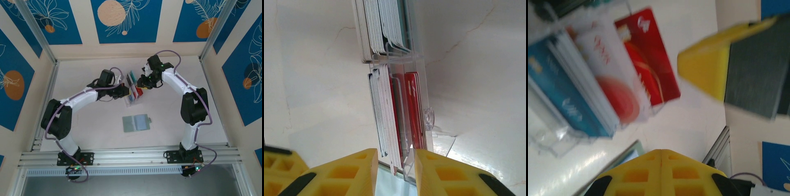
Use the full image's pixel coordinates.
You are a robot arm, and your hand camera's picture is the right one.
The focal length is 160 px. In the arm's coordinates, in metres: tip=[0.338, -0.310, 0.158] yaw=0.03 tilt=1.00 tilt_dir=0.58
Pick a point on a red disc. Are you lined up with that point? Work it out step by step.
Red disc: at (609, 79)
Where the gripper would land if lowered vertically: (581, 135)
Gap right in the picture ≈ 0.003 m
Gap up in the picture ≈ 0.051 m
Picture right, in the arm's axes = (cos(yaw), sin(yaw)) = (cos(0.03), sin(0.03)) = (1.000, 0.030)
Picture up, in the arm's axes = (-sin(yaw), cos(yaw)) = (-0.030, 1.000)
Move = gap right · picture right + gap up · picture up = 0.003 · (1.000, 0.030) + 0.051 · (-0.030, 1.000) = (0.001, 0.051) m
New position = tip + move = (0.338, -0.310) + (0.001, 0.051) = (0.339, -0.259) m
Length of the move = √(0.001² + 0.051²) = 0.051 m
Lined up (within 0.02 m)? 0.051 ≥ 0.02, so no
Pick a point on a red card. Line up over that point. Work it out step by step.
Red card: at (648, 57)
Where the gripper would land if lowered vertically: (581, 135)
Gap right in the picture ≈ 0.031 m
Gap up in the picture ≈ 0.070 m
Picture right, in the arm's axes = (cos(yaw), sin(yaw)) = (cos(0.03), sin(0.03)) = (1.000, 0.030)
Picture up, in the arm's axes = (-sin(yaw), cos(yaw)) = (-0.030, 1.000)
Move = gap right · picture right + gap up · picture up = 0.031 · (1.000, 0.030) + 0.070 · (-0.030, 1.000) = (0.029, 0.071) m
New position = tip + move = (0.338, -0.310) + (0.029, 0.071) = (0.367, -0.239) m
Length of the move = √(0.029² + 0.071²) = 0.077 m
Already lined up (within 0.02 m)? 0.077 ≥ 0.02, so no
